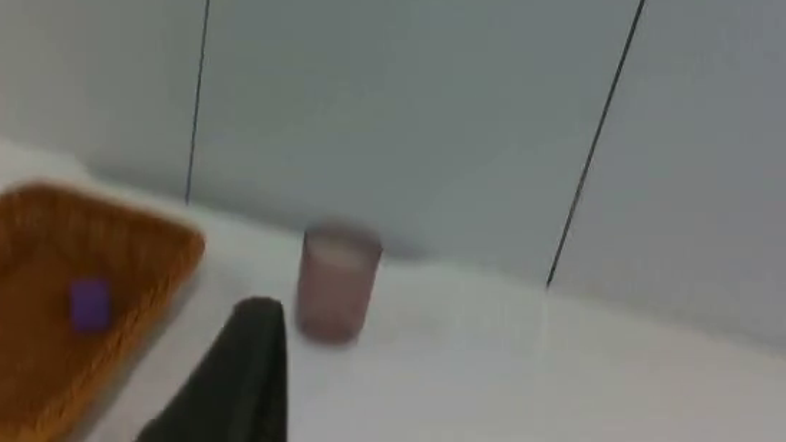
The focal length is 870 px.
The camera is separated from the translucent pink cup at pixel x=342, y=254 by 78.5 centimeters.
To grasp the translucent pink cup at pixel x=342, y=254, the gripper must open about 6.1 centimeters.
